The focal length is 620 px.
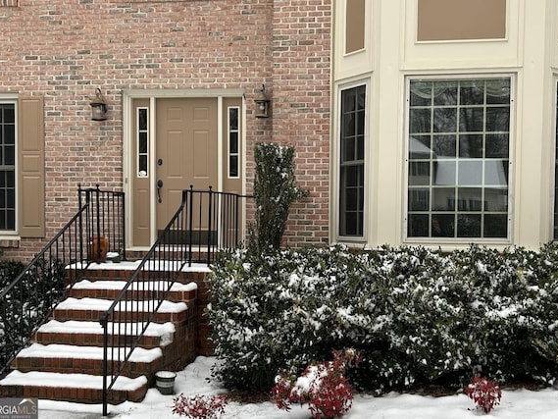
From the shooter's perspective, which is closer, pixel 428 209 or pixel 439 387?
pixel 439 387

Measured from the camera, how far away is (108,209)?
309 inches

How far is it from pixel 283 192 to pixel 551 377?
319 cm

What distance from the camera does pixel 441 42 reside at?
659 centimetres

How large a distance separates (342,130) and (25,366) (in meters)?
4.18

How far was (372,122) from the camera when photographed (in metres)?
6.80

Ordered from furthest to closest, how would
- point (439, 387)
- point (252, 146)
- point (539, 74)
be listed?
point (252, 146) > point (539, 74) > point (439, 387)

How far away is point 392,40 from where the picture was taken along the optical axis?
664 centimetres

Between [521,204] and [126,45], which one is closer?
[521,204]

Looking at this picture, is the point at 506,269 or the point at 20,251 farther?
the point at 20,251

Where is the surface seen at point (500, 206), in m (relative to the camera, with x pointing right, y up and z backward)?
(2.33, 0.03, -6.51)

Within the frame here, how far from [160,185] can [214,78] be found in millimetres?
1574

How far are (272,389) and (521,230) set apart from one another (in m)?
3.12

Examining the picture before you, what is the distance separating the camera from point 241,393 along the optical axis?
563cm

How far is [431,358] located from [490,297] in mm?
794

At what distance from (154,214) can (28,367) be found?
2.89 m

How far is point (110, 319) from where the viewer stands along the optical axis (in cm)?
618

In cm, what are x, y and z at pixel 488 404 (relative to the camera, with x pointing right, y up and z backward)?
(156, -145, -462)

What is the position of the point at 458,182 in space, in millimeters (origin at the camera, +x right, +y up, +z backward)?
(1907, 292, -6583)

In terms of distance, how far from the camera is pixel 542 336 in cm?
512

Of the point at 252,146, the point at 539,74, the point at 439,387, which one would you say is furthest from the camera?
the point at 252,146

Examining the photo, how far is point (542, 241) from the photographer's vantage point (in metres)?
6.51

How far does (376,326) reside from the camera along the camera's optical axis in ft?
17.0
